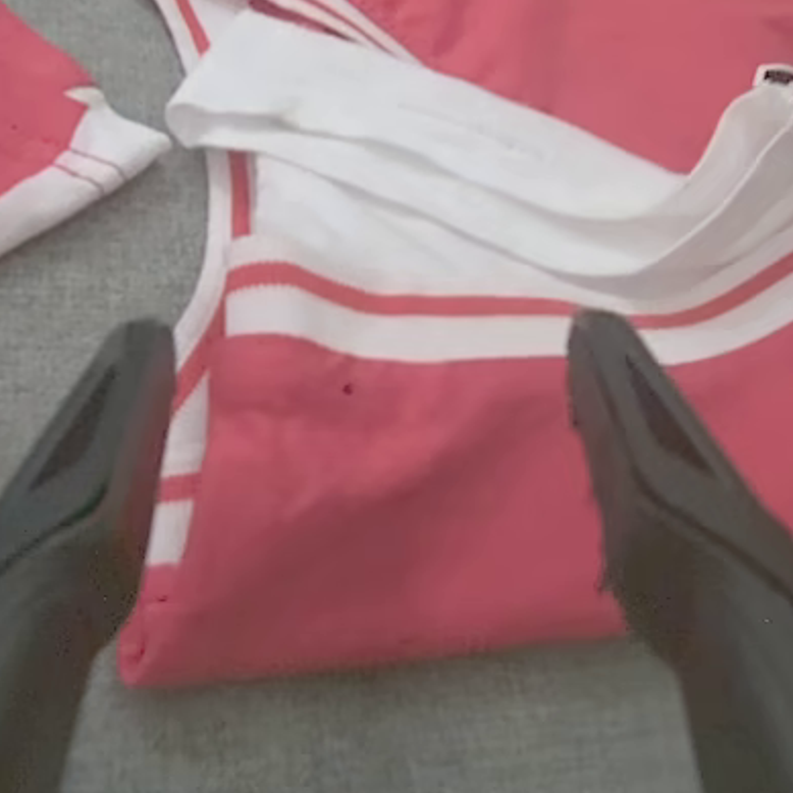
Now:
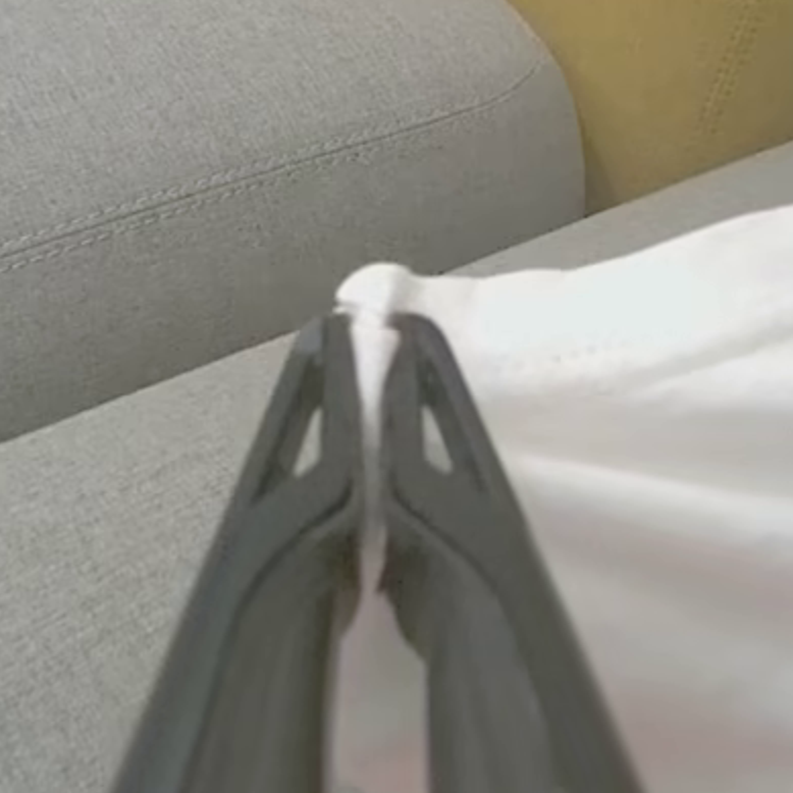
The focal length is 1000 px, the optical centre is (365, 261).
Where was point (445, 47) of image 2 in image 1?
out of view
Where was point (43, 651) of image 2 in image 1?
out of view
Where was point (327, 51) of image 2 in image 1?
out of view
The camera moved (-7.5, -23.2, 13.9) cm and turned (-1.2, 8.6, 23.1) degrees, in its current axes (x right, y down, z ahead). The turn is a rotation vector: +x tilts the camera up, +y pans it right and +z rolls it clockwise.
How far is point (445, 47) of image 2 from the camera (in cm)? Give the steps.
Same point in image 1: out of view, so can't triangulate
Estimated depth ~ 48.0 cm
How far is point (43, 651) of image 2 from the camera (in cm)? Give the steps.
Same point in image 1: out of view, so can't triangulate
Estimated depth ~ 21.1 cm
